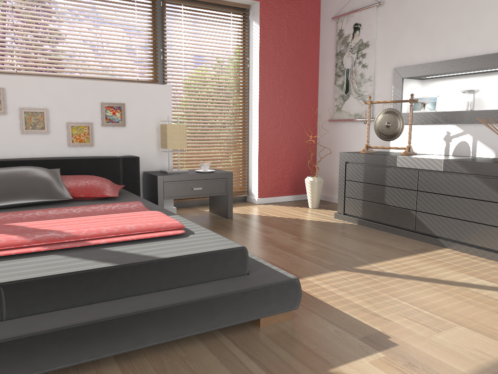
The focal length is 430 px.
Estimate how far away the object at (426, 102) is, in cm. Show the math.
Endpoints: (413, 105), (436, 105)
Real size ≈ 20.8 cm
Size in the image = 436 − 413 = 23 px
Distance from the camera = focal length × real size / size in the image = 430 × 20.8 / 23 = 388.9 cm
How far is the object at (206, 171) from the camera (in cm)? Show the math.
Endpoints: (195, 171), (215, 170)
Real size ≈ 18.0 cm
Size in the image = √((215 − 195)² + (171 − 170)²) = 20 px
Distance from the camera = focal length × real size / size in the image = 430 × 18.0 / 20 = 387.0 cm
